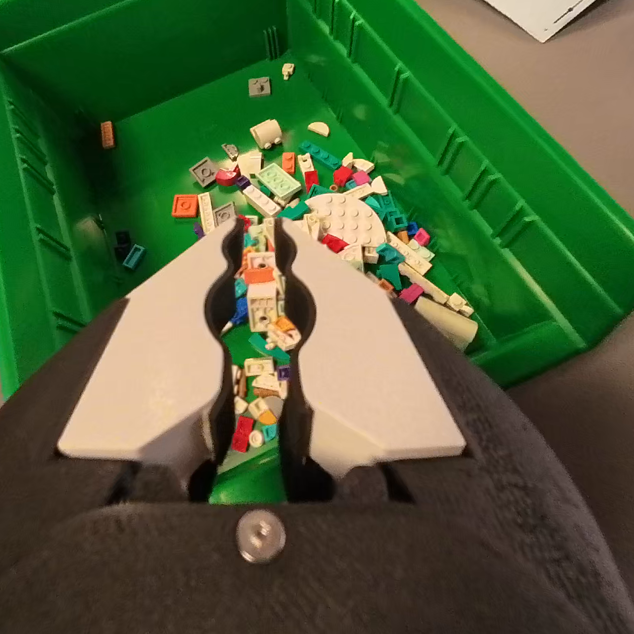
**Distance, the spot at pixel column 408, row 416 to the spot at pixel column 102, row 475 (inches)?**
approx. 2.0 inches

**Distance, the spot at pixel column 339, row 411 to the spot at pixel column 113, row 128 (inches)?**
approx. 11.9 inches

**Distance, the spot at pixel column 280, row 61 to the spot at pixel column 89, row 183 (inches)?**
approx. 6.9 inches

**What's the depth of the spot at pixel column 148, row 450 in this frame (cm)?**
approx. 6.4 centimeters

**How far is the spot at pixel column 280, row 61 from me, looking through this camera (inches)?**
approx. 11.4 inches

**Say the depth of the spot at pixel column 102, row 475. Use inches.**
approx. 2.4 inches

